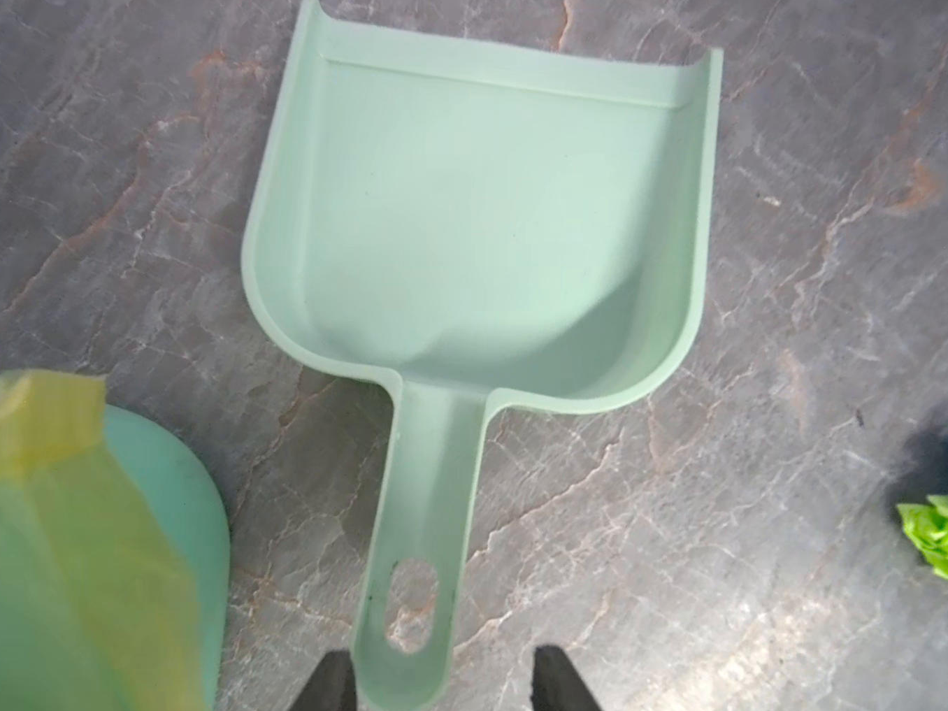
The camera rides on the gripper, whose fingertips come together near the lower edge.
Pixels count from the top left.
As the gripper's camera sees it, which way, up or down, to aim at the mint-green dustpan located at (x=481, y=215)? Answer: Up.
Left or right: where is the mint-green dustpan located at (x=481, y=215) relative to the jaws? Answer: Right.
What's the camera's distance to the mint-green dustpan located at (x=481, y=215), in meters? Answer: 0.170 m.
